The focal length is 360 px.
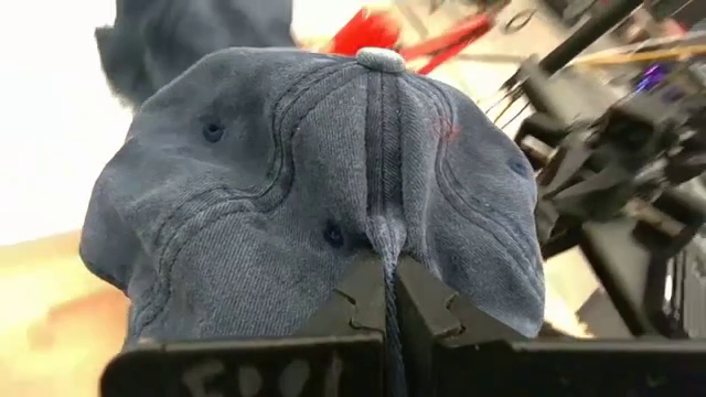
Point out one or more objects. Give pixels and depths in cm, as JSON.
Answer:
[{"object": "blue cap", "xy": [331, 165], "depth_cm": 10.9}]

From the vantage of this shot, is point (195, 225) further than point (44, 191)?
No

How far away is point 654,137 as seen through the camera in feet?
1.18

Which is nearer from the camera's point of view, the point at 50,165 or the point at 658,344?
the point at 658,344

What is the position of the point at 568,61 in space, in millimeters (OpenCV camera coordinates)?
(490, -320, 814)

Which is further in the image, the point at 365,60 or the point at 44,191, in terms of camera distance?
the point at 44,191

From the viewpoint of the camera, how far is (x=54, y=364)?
328 mm

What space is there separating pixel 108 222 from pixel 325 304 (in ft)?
0.36

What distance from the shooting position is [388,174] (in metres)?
0.11

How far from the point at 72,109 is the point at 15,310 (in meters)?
0.26

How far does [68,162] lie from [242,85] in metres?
0.42

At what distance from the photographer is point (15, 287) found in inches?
13.47

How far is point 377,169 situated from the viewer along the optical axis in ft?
0.36

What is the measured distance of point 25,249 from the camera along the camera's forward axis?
1.186ft

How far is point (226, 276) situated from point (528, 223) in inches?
3.99

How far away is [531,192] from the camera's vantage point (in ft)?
0.42

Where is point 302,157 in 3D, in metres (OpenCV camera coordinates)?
(-0.017, -0.014, 0.114)

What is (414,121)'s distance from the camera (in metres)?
0.11
